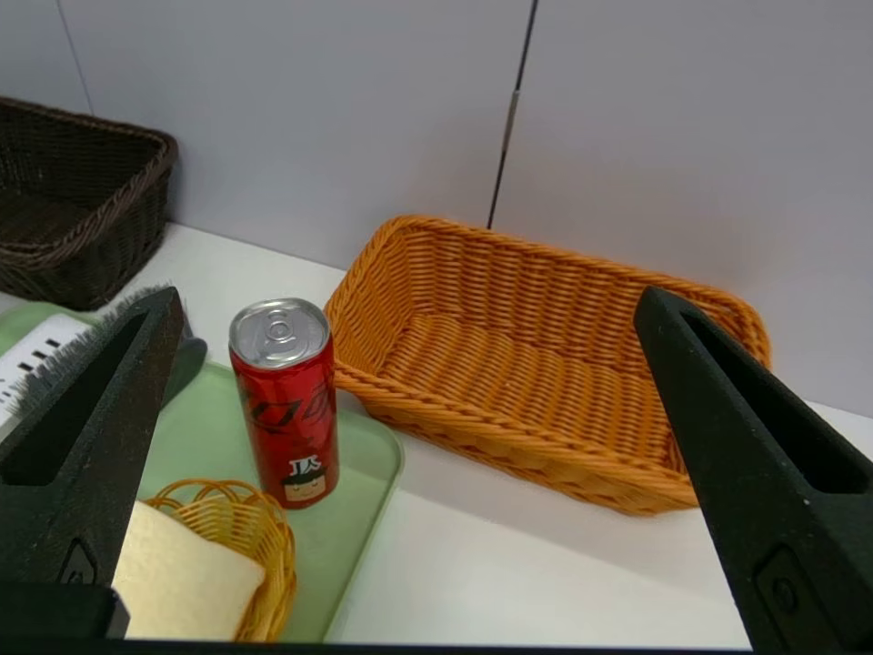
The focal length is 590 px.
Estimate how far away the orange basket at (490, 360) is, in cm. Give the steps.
True size ≈ 18.1 cm
Edges: (506, 472), (572, 252)
Apparent size = √((572 − 506)² + (472 − 252)²) = 230 px
Distance = focal length × true size ÷ apparent size = 590 × 18.1 ÷ 230 = 46.4 cm
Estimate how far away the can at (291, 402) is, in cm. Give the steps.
True size ≈ 5.2 cm
Edges: (243, 408), (334, 398)
Apparent size = √((334 − 243)² + (408 − 398)²) = 92 px
Distance = focal length × true size ÷ apparent size = 590 × 5.2 ÷ 92 = 33.3 cm
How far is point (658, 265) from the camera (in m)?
0.454
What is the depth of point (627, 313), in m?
0.465
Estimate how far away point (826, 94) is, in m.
0.341
